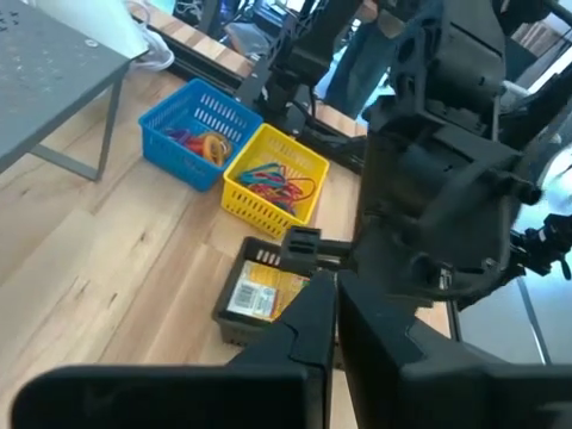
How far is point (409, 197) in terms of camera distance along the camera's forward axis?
0.24 meters

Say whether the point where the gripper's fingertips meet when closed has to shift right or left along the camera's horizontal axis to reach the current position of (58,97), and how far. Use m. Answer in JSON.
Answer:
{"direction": "left", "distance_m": 0.175}

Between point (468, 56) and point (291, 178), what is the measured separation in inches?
13.58

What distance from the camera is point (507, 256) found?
23.2 centimetres

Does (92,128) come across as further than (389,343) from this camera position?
Yes

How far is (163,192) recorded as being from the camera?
47.0cm

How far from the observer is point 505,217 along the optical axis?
226mm

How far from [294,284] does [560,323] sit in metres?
2.68

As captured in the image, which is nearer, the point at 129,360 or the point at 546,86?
the point at 129,360

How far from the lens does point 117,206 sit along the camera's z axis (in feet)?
1.40

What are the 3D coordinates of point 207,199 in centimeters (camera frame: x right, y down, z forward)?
(-9.8, -1.9, 49.4)

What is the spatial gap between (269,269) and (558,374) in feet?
1.30

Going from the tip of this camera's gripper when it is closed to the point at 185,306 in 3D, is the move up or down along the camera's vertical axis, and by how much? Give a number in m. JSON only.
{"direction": "down", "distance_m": 0.072}

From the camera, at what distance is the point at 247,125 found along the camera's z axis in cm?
57.4

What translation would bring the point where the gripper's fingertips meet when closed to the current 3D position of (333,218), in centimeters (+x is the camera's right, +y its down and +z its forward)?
(5.7, -1.4, 47.5)

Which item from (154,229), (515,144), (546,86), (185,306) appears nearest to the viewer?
(185,306)

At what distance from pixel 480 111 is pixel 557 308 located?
283.7cm

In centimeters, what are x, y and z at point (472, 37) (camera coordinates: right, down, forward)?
(12.6, -12.0, 25.5)

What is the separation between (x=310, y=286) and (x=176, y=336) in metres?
0.31

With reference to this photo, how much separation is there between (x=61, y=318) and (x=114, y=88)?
0.21m

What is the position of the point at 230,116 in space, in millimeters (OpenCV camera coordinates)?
(-81, -145, 574)

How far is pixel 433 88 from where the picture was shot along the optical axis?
0.26m

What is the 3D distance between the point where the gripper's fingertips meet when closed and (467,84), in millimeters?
209

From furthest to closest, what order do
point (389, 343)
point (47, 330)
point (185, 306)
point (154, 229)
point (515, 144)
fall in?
point (515, 144), point (154, 229), point (185, 306), point (47, 330), point (389, 343)

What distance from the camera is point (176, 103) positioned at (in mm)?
526

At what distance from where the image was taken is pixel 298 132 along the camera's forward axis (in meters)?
0.66

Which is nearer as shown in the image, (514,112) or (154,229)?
(154,229)
